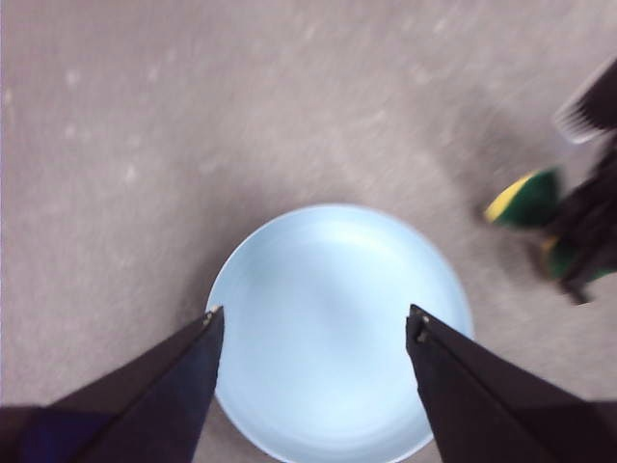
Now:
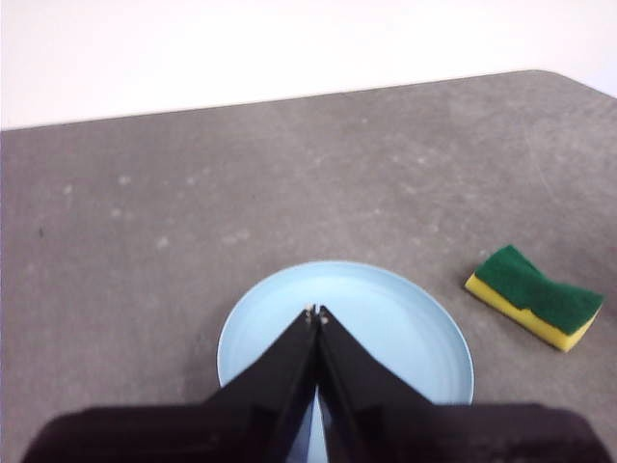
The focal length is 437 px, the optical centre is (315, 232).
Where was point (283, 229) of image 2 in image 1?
[269, 147]
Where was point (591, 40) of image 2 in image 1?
out of view
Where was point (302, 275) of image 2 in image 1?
[291, 225]
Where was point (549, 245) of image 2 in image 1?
[577, 157]
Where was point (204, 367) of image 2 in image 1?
hidden
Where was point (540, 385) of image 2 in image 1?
[537, 342]
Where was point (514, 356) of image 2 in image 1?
[515, 309]
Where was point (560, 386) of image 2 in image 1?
[557, 342]
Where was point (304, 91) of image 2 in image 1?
out of view
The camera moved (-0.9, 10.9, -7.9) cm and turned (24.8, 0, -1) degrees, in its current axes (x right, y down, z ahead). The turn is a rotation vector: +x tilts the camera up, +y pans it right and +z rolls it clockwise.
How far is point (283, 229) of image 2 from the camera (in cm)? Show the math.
Same point in image 1: (269, 147)
Lens distortion: small
Without the rotation = (269, 147) rotated by (-24.8, 0, 1) degrees = (268, 338)
Parallax in y = 338 - 229 = 109 px
Pixels from centre = 338 - 232 = 106 px
Depth = (focal length * move down - pixels from centre * move ahead) / parallax = (437 * 10.9 - 106 * (-7.9)) / 109 = (4763.3 - (-837.4)) / 109 = 5600.7 / 109 = 51.4 cm
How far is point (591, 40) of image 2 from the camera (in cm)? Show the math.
Same point in image 1: out of view, so can't triangulate
Depth ~ 106.1 cm
